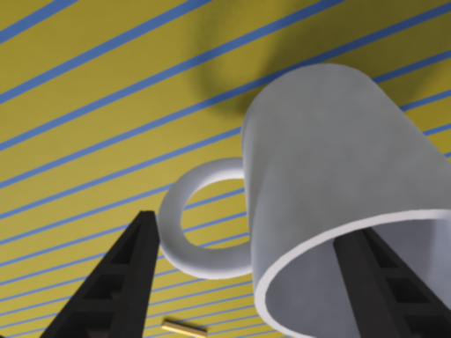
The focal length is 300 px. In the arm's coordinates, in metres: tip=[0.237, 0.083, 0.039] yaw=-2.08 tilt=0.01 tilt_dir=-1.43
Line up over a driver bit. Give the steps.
Driver bit: pixel (184, 328)
Where the gripper would land: (240, 130)
Error right in the picture ≈ -0.042 m
Error up in the picture ≈ -0.225 m
Picture right, in the arm's axes = (cos(yaw), sin(yaw)) = (cos(-2.08), sin(-2.08)) = (-0.487, -0.873)
Picture up, in the arm's axes = (-sin(yaw), cos(yaw)) = (0.873, -0.487)
Move = error right × picture right + error up × picture up = -0.042 × (-0.487, -0.873) + (-0.225) × (0.873, -0.487) = (-0.176, 0.146) m
Goal = tip + move = (0.237, 0.083) + (-0.176, 0.146) = (0.061, 0.229) m
Length of the move = √((-0.176)² + 0.146²) = 0.229 m
Lined up to begin with (within 0.02 m)? 0.229 ≥ 0.02, so no
